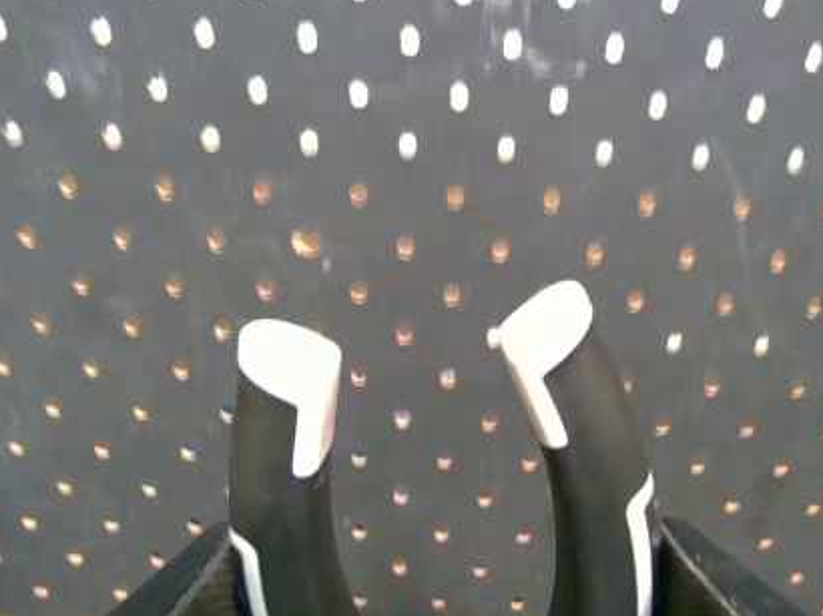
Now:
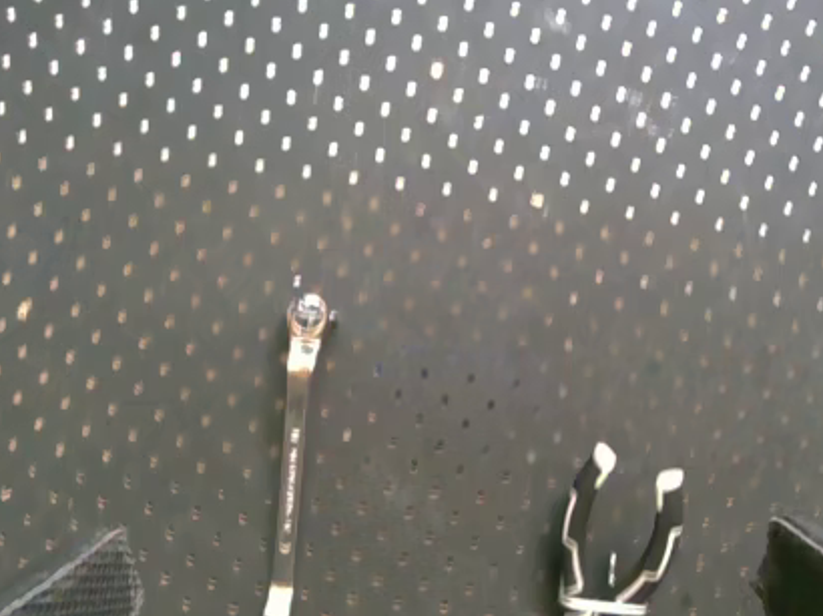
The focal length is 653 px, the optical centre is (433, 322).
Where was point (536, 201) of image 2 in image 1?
[310, 249]
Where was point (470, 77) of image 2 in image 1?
out of view
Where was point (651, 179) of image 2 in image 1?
[544, 180]
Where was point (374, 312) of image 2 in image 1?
[49, 470]
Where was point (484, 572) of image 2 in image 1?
out of view
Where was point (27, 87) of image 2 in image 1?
out of view
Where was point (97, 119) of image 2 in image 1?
out of view
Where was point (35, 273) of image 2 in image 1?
out of view
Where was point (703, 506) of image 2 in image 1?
out of view
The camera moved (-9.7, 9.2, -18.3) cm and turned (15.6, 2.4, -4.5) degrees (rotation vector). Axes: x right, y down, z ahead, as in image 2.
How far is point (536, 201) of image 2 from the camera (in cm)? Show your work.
In image 1: (310, 249)
Lens distortion: small
Without the rotation = (310, 249) rotated by (-15.6, -2.4, 4.5) degrees = (280, 417)
Disparity in x = 280 - 536 = -256 px
Pixels from centre = 280 - 433 = -153 px
Depth = (focal length * move right - pixels from centre * move ahead) / disparity = (653 * (-9.7) - (-153) * (-18.3)) / (-256) = (-6334.1 - 2799.9) / (-256) = -9134 / (-256) = 35.7 cm
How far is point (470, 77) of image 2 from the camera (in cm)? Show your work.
In image 1: out of view, so can't triangulate
Depth ~ 35.3 cm
